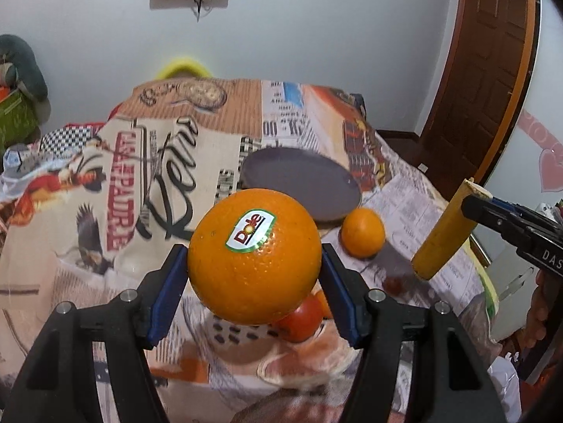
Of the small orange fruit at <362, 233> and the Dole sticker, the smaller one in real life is the Dole sticker.
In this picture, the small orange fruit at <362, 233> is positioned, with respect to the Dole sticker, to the right.
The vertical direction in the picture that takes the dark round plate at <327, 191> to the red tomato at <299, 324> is down.
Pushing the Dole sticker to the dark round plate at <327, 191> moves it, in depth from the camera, farther
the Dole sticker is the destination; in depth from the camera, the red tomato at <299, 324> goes closer
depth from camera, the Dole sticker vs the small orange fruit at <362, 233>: closer
